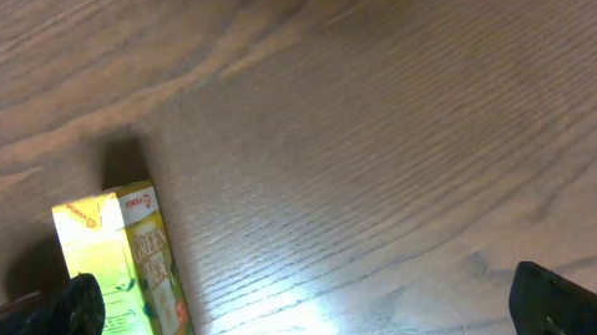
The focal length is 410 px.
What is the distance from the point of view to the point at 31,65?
27.1 centimetres

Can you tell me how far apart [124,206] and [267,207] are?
90 mm

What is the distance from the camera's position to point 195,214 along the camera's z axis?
276mm

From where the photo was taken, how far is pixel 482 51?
0.261 m

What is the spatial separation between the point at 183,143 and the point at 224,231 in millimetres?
65

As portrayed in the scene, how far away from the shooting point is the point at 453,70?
0.860ft

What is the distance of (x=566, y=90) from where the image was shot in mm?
261

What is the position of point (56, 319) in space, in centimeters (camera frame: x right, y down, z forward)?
(-4.8, 3.0, 8.0)

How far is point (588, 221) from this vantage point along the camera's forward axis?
268 millimetres

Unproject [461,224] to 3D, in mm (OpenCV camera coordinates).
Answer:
(109, 38, 271)

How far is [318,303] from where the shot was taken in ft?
0.914

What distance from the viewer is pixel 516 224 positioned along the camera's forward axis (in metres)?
0.270

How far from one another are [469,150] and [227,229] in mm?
170

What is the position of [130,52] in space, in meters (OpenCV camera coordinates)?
(-0.113, -0.077, 0.268)

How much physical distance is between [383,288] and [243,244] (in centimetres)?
9.9

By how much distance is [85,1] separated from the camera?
266 mm

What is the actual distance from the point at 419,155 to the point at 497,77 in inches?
2.81

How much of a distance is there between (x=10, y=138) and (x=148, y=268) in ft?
0.460
